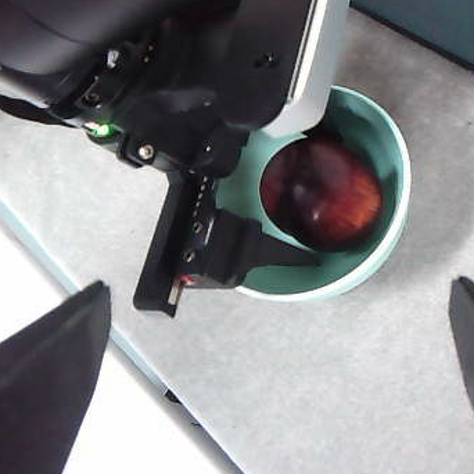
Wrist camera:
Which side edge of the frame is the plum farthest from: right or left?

Left.

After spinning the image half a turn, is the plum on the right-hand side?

No.

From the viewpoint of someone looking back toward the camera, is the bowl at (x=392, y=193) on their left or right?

Left.

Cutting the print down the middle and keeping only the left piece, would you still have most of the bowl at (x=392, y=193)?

No.

